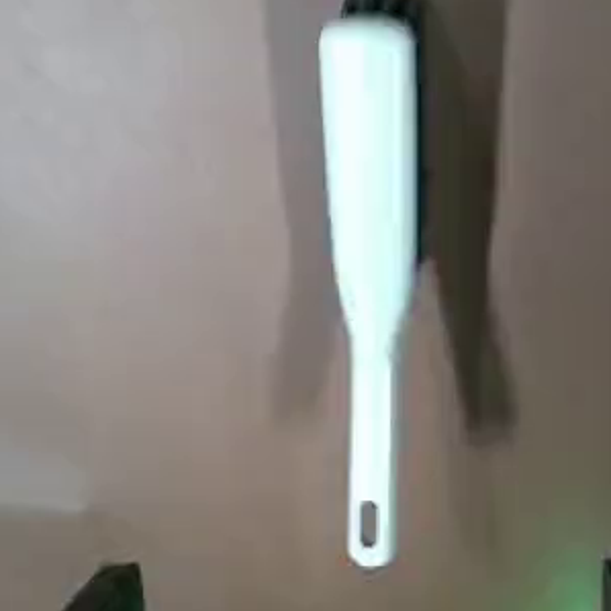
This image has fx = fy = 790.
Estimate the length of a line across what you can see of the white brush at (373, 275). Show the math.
Real span ~ 3.6 cm
Opposite edges: (337, 277), (414, 273)
Span in pixels = sqrt((414 - 337)**2 + (277 - 273)**2) = 77 px
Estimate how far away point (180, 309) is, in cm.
45.7
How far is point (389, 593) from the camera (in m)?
0.571
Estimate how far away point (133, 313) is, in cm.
46.3
